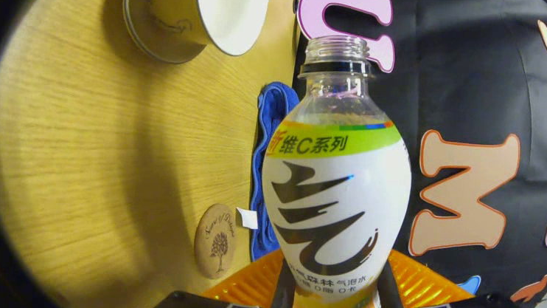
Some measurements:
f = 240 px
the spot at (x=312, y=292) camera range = 9.5 centimeters
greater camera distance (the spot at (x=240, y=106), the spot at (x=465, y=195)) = The spot at (x=465, y=195)
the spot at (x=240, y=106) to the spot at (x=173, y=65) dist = 16.3 centimeters
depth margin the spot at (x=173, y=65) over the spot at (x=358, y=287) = 10.0 centimeters
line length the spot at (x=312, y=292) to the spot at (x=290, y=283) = 1.2 centimeters
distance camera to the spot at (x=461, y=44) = 41.5 centimeters
